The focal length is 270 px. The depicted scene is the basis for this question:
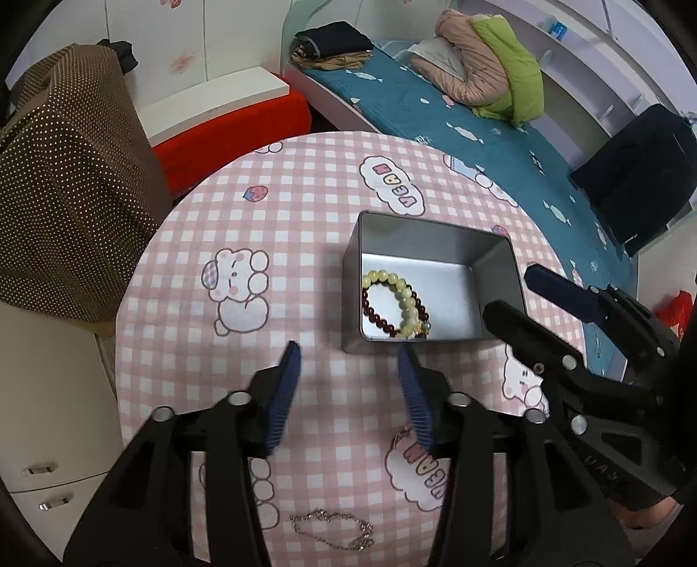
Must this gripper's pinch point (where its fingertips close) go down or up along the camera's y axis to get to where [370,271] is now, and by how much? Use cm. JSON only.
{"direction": "up", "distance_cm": 4.3}

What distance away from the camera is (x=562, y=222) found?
0.809m

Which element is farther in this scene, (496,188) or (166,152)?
(166,152)

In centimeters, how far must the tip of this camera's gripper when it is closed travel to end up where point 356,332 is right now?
3.7

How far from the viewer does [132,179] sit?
1.461ft

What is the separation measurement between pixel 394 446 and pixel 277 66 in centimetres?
148.7

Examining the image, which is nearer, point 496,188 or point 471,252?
point 471,252

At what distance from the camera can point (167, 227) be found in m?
0.225

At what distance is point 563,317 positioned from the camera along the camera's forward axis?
276 mm

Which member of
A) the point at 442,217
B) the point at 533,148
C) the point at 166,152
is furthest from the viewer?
the point at 533,148

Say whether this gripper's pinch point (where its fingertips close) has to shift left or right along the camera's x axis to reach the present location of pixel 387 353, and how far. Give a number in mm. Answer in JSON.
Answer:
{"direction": "right", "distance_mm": 33}

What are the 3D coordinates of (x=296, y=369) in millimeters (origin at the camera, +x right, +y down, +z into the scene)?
(-22, 37, 105)

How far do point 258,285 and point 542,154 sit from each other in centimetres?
151.1

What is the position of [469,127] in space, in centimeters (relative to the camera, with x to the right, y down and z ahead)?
(51.3, -64.9, 91.6)

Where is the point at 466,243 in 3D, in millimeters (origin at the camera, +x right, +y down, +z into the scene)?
(108, -34, 226)

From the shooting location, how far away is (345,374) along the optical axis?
8.20 inches

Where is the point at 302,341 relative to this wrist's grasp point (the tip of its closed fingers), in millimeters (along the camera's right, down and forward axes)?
(-37, 14, 82)

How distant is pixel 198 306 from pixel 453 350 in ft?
0.762

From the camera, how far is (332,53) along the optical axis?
2.713ft

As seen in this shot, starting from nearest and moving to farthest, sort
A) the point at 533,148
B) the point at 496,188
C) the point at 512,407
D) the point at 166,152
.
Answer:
the point at 512,407 → the point at 496,188 → the point at 166,152 → the point at 533,148

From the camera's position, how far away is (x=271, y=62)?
93.5 centimetres

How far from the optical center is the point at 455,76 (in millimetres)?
920

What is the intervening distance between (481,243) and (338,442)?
0.695 feet

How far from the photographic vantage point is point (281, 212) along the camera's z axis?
254 mm

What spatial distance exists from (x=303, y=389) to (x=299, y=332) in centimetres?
4.7

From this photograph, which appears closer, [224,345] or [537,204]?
[224,345]

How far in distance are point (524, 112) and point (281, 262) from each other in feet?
4.590
